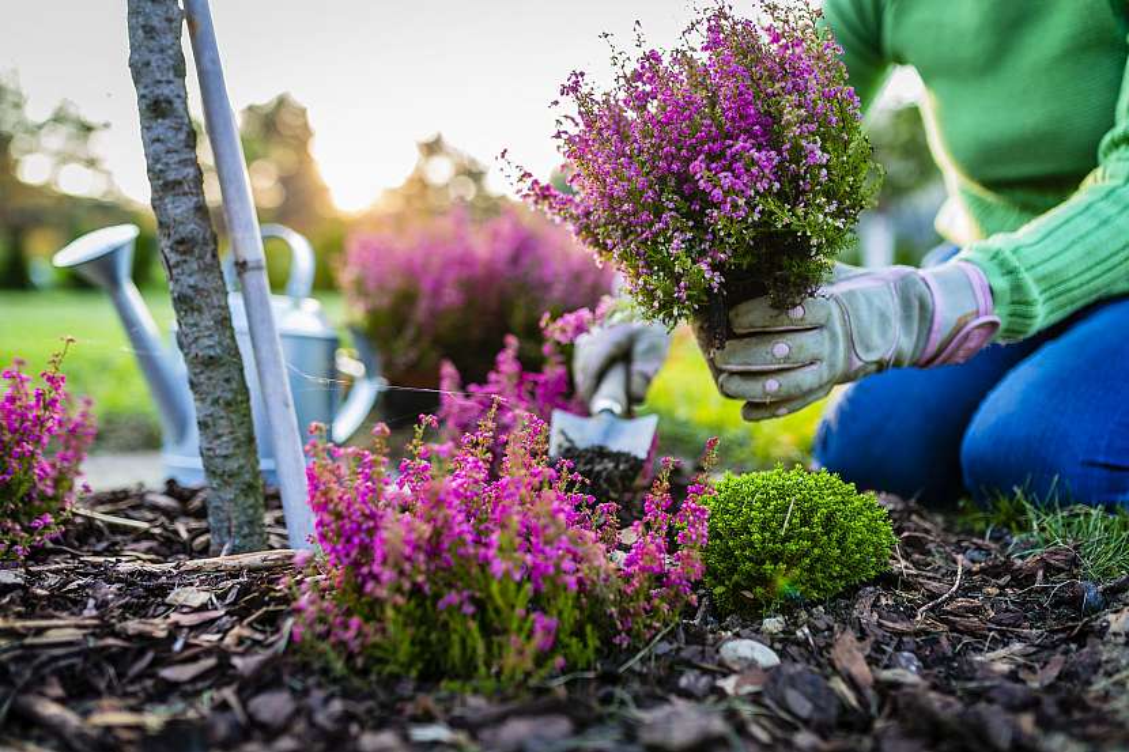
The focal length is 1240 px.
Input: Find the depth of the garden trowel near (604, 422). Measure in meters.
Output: 1.00
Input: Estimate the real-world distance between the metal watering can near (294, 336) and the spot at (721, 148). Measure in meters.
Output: 0.55
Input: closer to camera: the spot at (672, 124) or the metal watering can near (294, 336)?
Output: spot at (672, 124)
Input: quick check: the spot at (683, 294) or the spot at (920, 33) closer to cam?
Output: spot at (683, 294)
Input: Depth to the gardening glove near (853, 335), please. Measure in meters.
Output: 0.84
